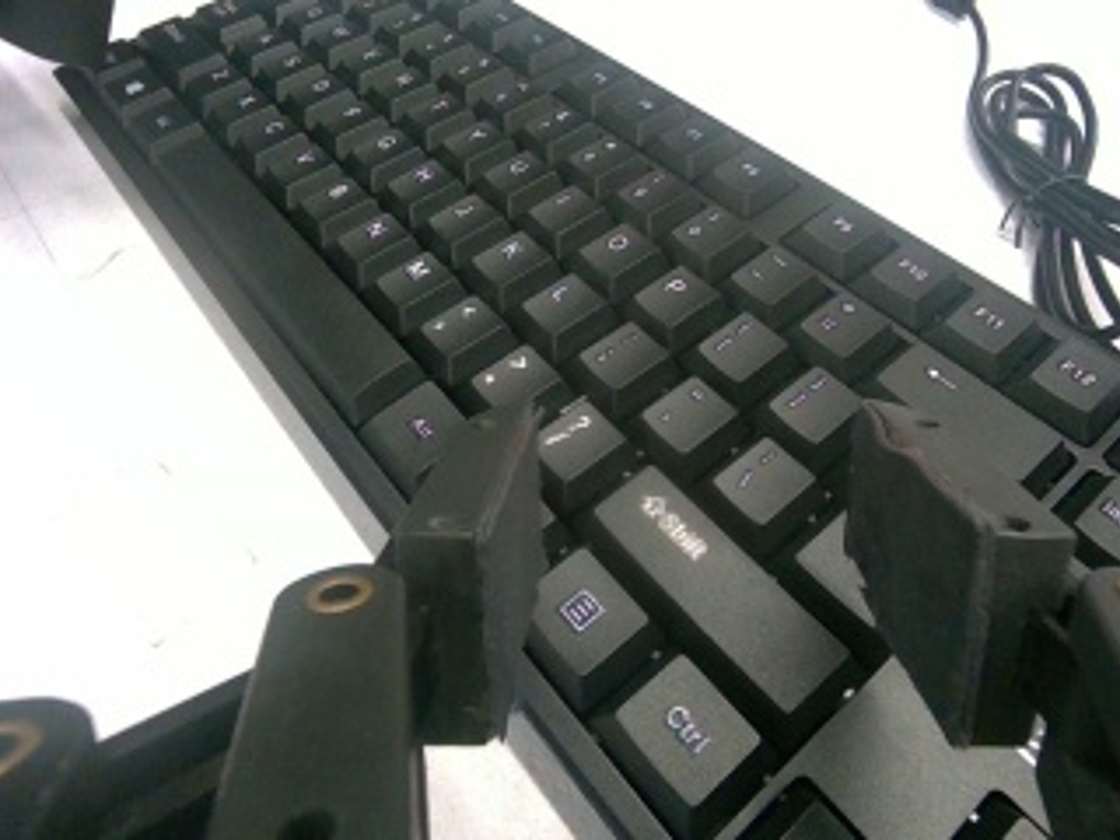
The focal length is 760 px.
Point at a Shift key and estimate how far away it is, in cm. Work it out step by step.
Location: (782, 666)
Opposite edges: (612, 498), (825, 711)
Span in pixels = sqrt((825 - 612)^2 + (711 - 498)^2) = 301 px
Actual span: about 4.7 cm
Depth = focal length * actual span / span in pixels = 760 * 4.7 / 301 = 11.9 cm
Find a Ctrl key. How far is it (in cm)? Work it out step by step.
Location: (684, 743)
Opposite edges: (640, 788), (734, 709)
Span in pixels = sqrt((734 - 640)^2 + (788 - 709)^2) = 123 px
Actual span: about 1.7 cm
Depth = focal length * actual span / span in pixels = 760 * 1.7 / 123 = 10.5 cm
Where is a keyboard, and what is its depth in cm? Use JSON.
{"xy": [477, 232], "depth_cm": 17.3}
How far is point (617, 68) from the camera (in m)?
0.211
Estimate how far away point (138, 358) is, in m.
0.181
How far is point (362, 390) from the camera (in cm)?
14.8
